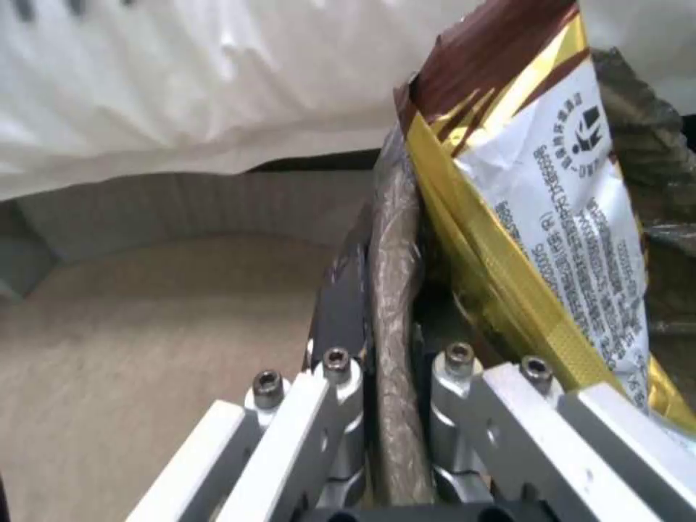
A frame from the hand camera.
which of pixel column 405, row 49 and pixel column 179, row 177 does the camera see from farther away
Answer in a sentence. Between pixel column 405, row 49 and pixel column 179, row 177, the one lying at greater depth is pixel column 179, row 177.
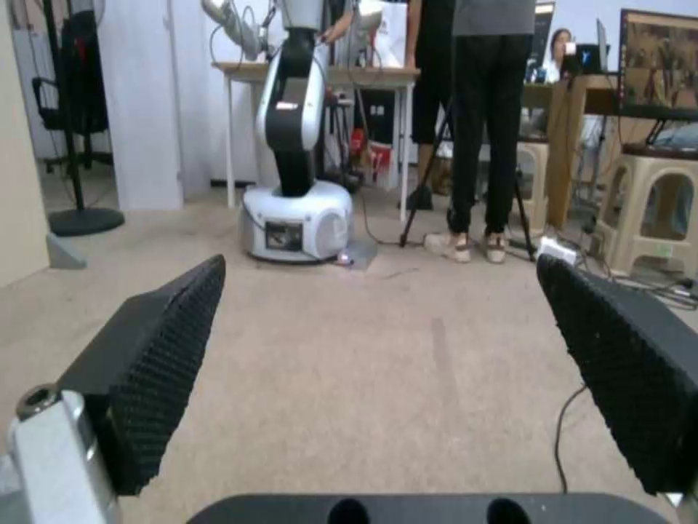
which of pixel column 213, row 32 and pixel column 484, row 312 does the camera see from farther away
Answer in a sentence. Between pixel column 213, row 32 and pixel column 484, row 312, the one lying at greater depth is pixel column 213, row 32.
